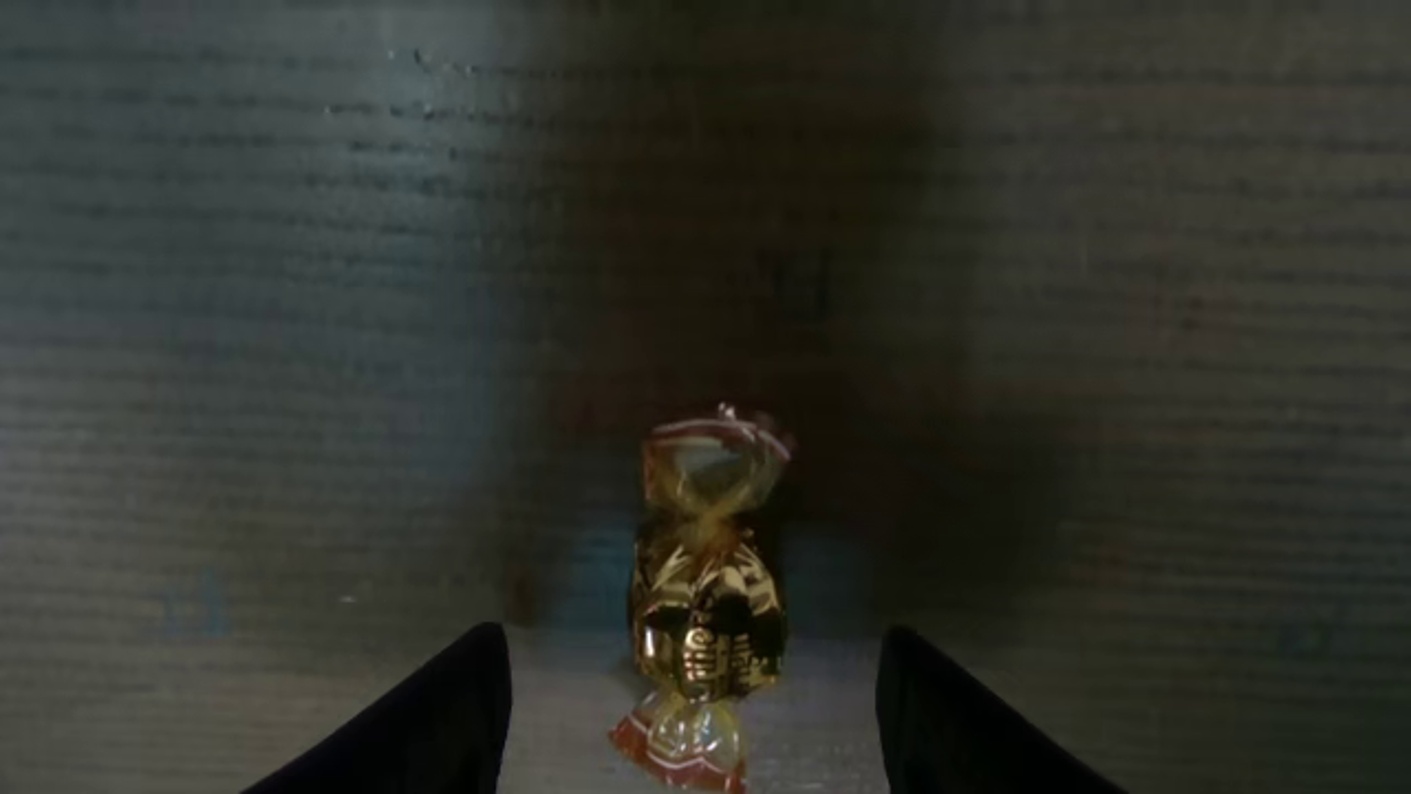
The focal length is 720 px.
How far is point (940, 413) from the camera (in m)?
0.093
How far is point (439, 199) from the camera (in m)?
0.083
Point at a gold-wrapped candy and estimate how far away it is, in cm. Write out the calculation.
Pixel: (702, 592)
Endpoints: (628, 587), (782, 605)
Size in pixels = sqrt((782 - 628)**2 + (605 - 587)**2) = 155 px
Real size ~ 2.0 cm
Distance from the camera = focal length * real size / size in pixels = 720 * 2.0 / 155 = 9.3 cm
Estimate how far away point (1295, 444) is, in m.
0.095
